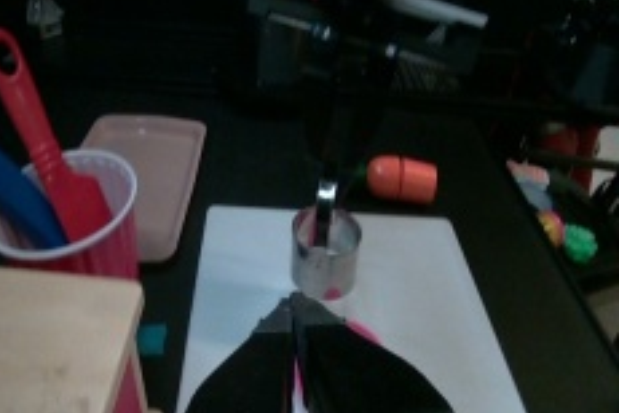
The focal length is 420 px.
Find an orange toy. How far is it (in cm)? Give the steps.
Location: (403, 175)
Opposite edges: (369, 175), (436, 182)
Apparent size = √((436 - 369)² + (182 - 175)²) = 67 px
True size ≈ 7.2 cm
Depth = focal length × true size / apparent size = 420 × 7.2 / 67 = 45.1 cm
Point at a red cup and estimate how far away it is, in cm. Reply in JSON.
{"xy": [108, 256], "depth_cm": 26.8}
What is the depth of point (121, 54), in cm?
69.2
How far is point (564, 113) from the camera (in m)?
0.597
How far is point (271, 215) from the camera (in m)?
0.452
